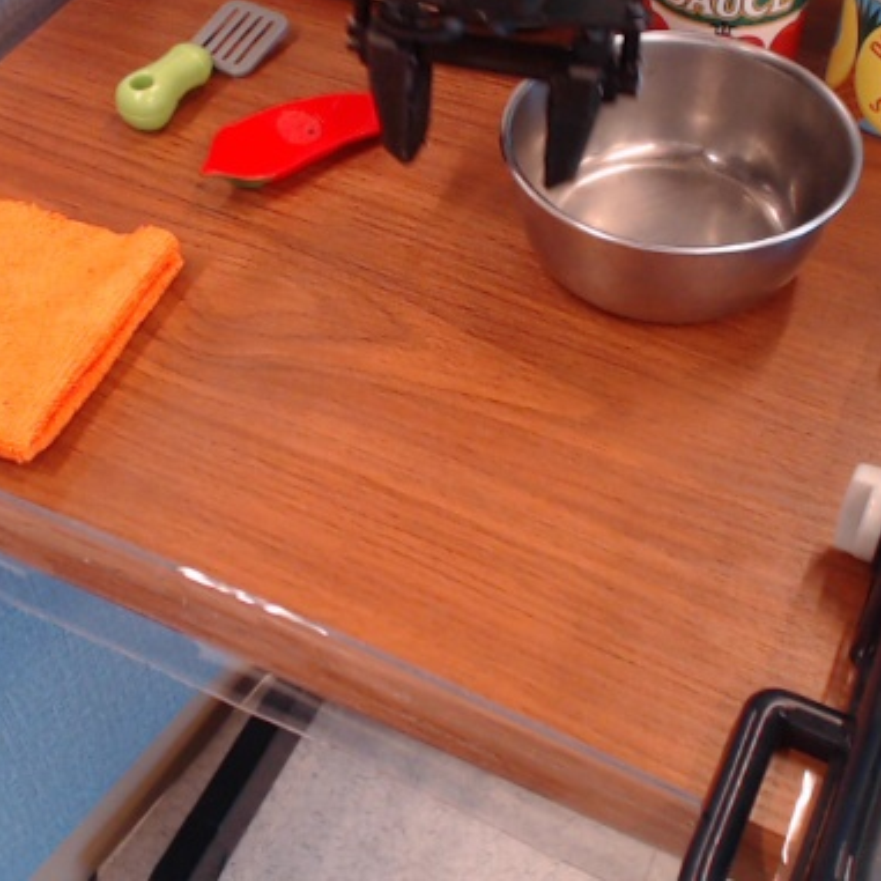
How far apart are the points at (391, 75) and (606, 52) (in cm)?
7.3
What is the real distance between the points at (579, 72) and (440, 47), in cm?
5.0
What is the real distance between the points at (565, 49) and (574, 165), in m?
0.039
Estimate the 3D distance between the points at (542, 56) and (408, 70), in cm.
4.6
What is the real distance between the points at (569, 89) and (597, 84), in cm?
1.0
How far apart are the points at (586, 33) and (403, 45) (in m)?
0.062
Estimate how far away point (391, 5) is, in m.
0.474
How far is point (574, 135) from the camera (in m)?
0.471
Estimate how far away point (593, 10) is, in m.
0.450
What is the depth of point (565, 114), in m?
0.466
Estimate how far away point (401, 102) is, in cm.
48.3
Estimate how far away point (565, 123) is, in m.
0.468
